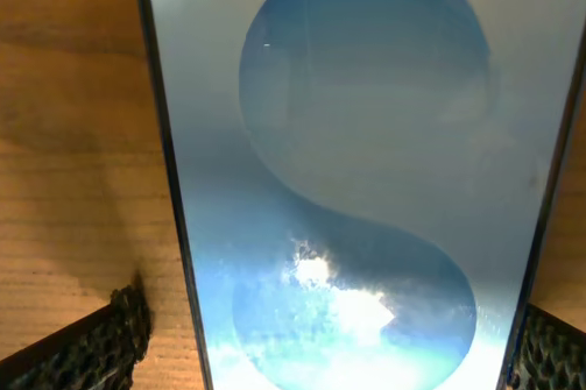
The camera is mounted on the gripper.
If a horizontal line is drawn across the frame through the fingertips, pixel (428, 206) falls above it.
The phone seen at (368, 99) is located 6 cm from the end effector's fingertips.
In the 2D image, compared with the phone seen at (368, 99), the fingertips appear lower.
